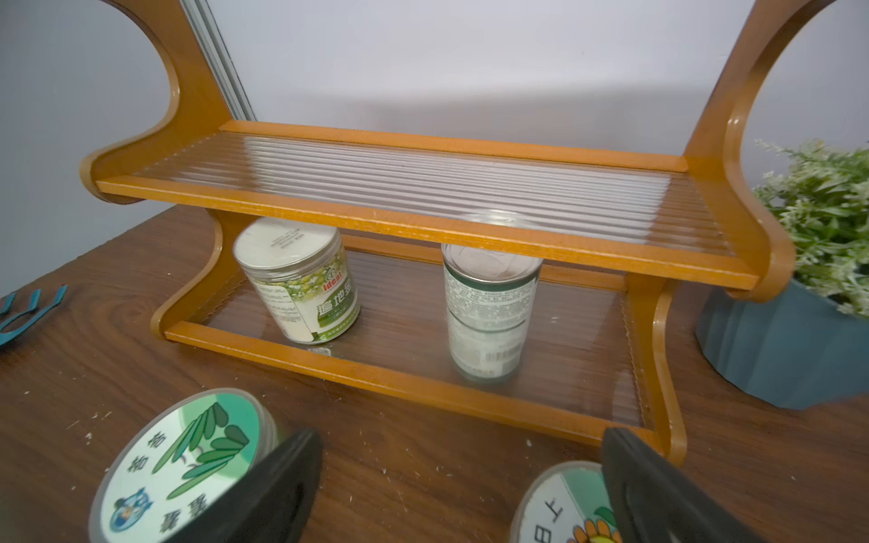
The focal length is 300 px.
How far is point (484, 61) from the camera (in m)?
0.418
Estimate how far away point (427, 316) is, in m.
0.350
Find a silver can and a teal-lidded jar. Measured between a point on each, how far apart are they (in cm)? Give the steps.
Silver can: at (490, 279), depth: about 20.5 cm
Teal-lidded jar: at (209, 438), depth: about 18.6 cm
Offset across the image: about 19.7 cm
Depth offset = 20.5 - 18.6 = 1.9 cm
Straight-line distance = sqrt(offset across the image^2 + depth offset^2) = sqrt(19.7^2 + 1.9^2) = 19.8 cm
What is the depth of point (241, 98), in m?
0.611
